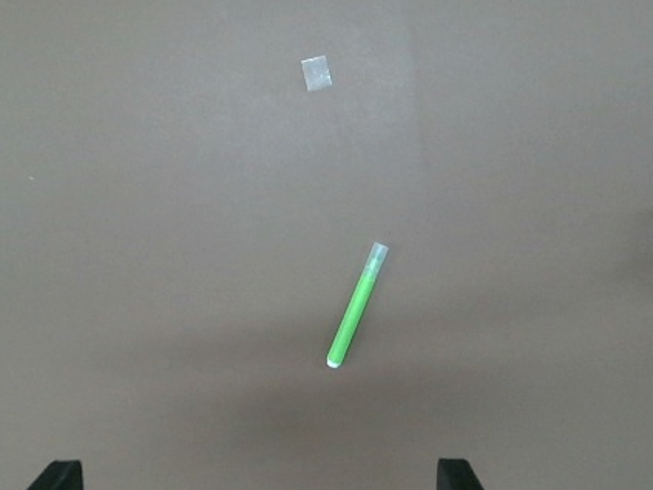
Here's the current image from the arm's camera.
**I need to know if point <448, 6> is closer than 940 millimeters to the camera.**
Yes

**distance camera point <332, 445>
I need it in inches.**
24.2 inches, roughly.

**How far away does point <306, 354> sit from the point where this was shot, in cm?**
About 60.4 centimeters.

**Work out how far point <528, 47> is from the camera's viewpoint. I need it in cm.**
57.5 centimeters, roughly.

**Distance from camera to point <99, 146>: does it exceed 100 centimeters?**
No

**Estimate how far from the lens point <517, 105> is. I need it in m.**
Estimated at 0.581 meters.

